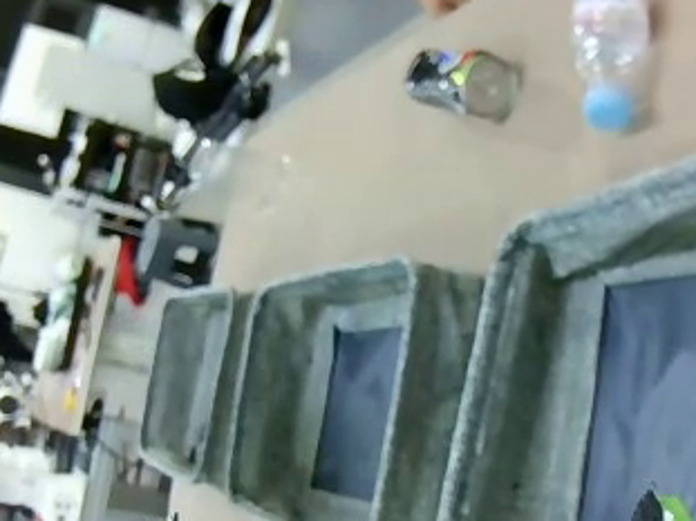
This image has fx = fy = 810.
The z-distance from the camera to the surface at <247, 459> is 773 mm.
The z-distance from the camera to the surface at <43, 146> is 5603 mm.
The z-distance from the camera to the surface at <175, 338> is 1113 mm.
